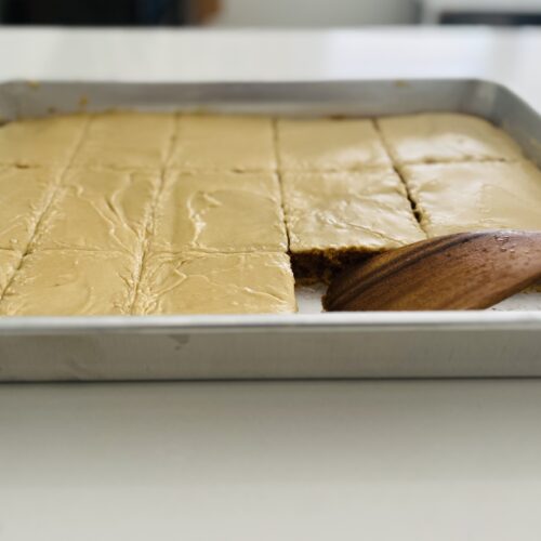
Which is nearer to us in this shot, the cake square seen at 216,284 or the point at 232,464?
Between the cake square seen at 216,284 and the point at 232,464, the one more in the foreground is the point at 232,464.
Which one is deeper in the image, the point at 275,334 or the point at 238,155?
Measured from the camera, the farther of the point at 238,155 and the point at 275,334 is the point at 238,155.
Calculate the distance from the point at 275,334 to the cake square seen at 216,284. [cm]
The distance from the point at 275,334 to the cake square seen at 216,284 is 6.4 centimetres.
Straight-line distance, the point at 318,437 to the point at 232,464 (cm)?
Taking depth into account, the point at 318,437 and the point at 232,464 are 3.5 centimetres apart.
Can you tell how far the point at 318,437 is from the camera (cm)?
The point at 318,437 is at a depth of 39.1 centimetres.
